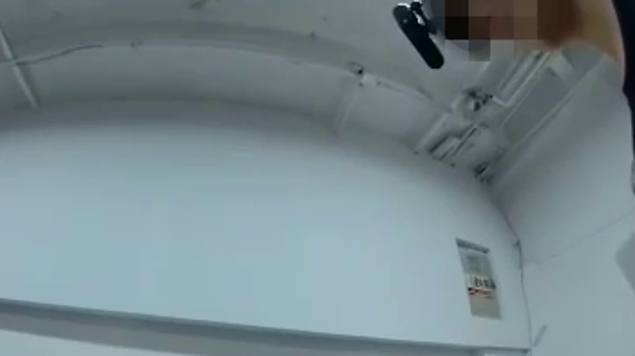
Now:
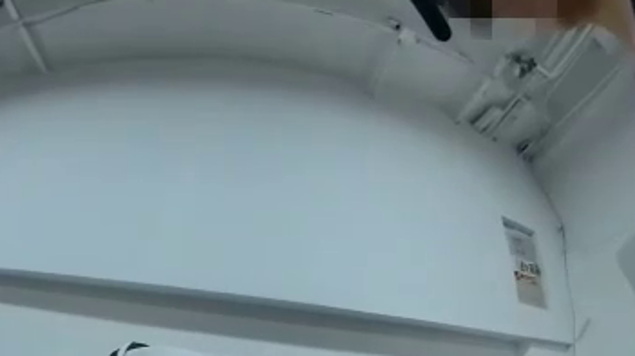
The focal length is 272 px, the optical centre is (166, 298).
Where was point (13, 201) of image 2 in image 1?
[10, 235]
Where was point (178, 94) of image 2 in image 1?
[159, 137]
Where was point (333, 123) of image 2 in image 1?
[298, 163]
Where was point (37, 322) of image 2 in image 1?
[34, 347]
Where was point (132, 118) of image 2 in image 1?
[119, 159]
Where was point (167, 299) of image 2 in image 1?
[152, 325]
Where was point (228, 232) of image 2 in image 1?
[204, 266]
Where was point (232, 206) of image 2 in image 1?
[207, 244]
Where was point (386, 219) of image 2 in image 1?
[343, 250]
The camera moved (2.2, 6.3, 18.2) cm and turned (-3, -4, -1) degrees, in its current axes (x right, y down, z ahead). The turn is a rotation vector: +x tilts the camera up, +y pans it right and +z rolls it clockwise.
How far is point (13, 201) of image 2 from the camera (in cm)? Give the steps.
Match in image 1: (10, 235)
Lens distortion: too large to triangulate
Depth: about 135.0 cm
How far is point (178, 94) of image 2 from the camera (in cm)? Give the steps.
Match in image 1: (159, 137)
Lens distortion: too large to triangulate
Depth: about 137.4 cm
